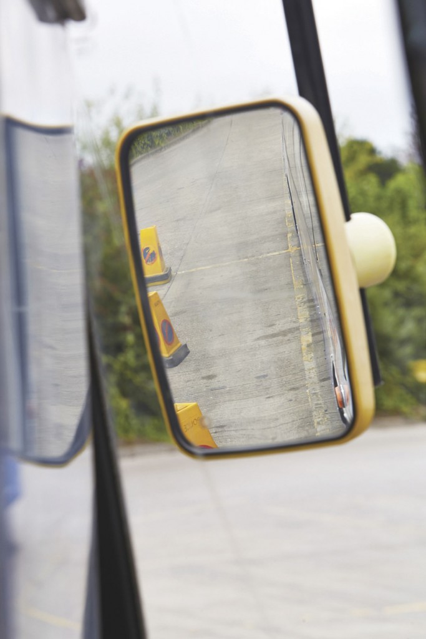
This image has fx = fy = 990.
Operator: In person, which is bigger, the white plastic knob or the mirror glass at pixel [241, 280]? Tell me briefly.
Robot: In real life, the mirror glass.
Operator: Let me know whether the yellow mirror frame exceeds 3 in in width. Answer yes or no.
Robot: yes
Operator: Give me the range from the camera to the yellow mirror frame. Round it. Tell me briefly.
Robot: Approximately 38 in.
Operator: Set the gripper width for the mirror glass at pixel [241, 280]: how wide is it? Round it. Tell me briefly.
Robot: Somewhere near 7 in.
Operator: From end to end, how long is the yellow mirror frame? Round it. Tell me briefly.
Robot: My estimate is 13 in.
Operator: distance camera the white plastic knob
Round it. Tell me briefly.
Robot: Roughly 41 in.
